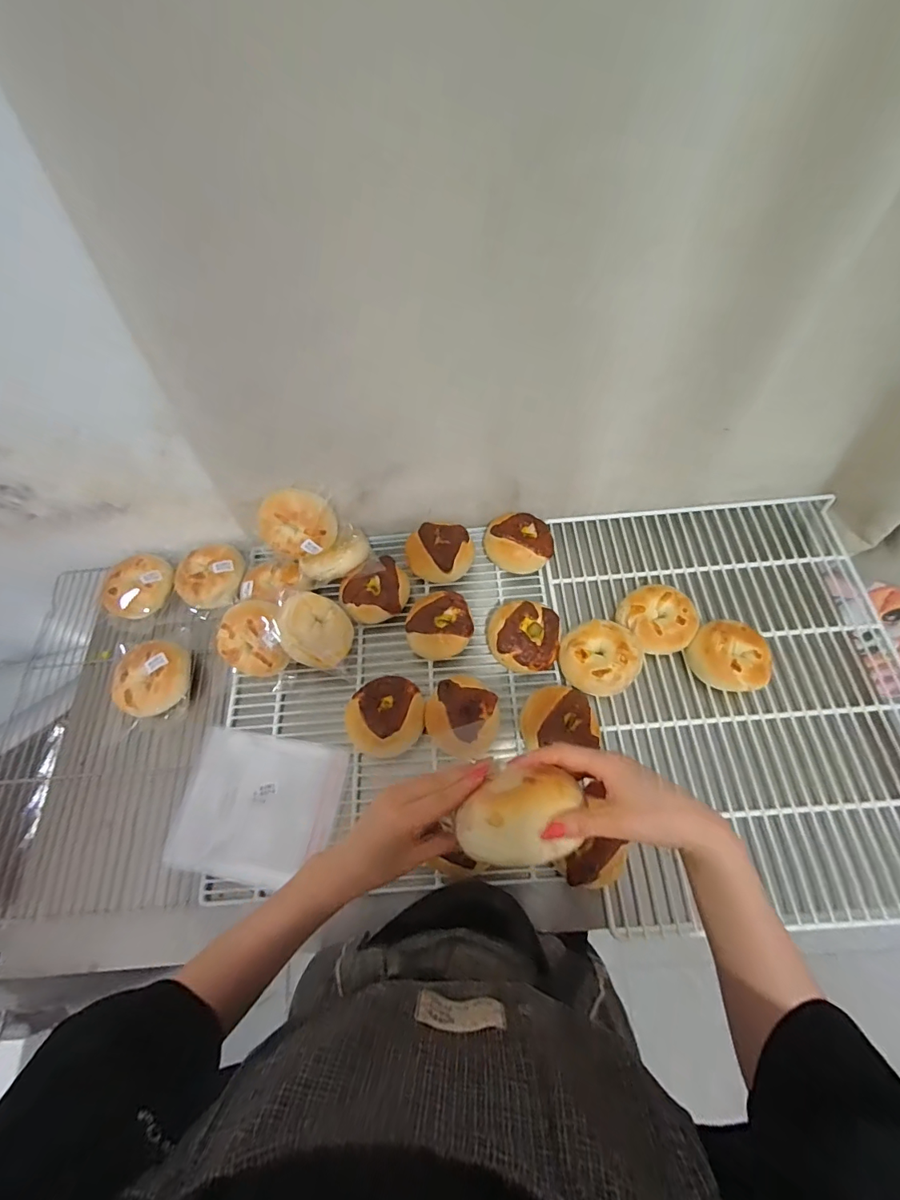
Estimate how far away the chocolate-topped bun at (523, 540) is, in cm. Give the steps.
Opposite edges: (483, 544), (554, 544)
Actual size ≈ 11.9 cm
Size in pixels = 554 − 483 = 71 px
Focal length ≈ 480 px
Depth = focal length × actual size ÷ size in pixels = 480 × 11.9 ÷ 71 = 80.5 cm
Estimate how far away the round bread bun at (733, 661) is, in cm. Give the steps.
Opposite edges: (683, 656), (772, 656)
Actual size ≈ 13.0 cm
Size in pixels = 772 − 683 = 89 px
Depth = focal length × actual size ÷ size in pixels = 480 × 13.0 ÷ 89 = 70.1 cm
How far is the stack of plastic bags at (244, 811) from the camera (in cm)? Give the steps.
Opposite edges: (185, 791), (333, 829)
Actual size ≈ 21.0 cm
Size in pixels = √((333 − 185)² + (829 − 791)²) = 153 px
Depth = focal length × actual size ÷ size in pixels = 480 × 21.0 ÷ 153 = 65.9 cm
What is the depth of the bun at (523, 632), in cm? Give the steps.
Opposite edges: (485, 637), (560, 637)
Actual size ≈ 11.3 cm
Size in pixels = 560 − 485 = 75 px
Depth = focal length × actual size ÷ size in pixels = 480 × 11.3 ÷ 75 = 72.3 cm
